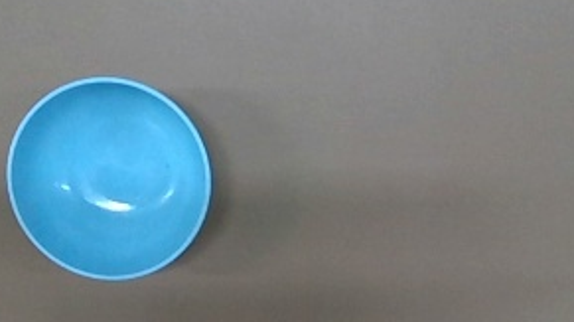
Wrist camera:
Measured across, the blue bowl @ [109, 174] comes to 13.4 centimeters.
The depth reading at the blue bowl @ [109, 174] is 54.2 centimeters.
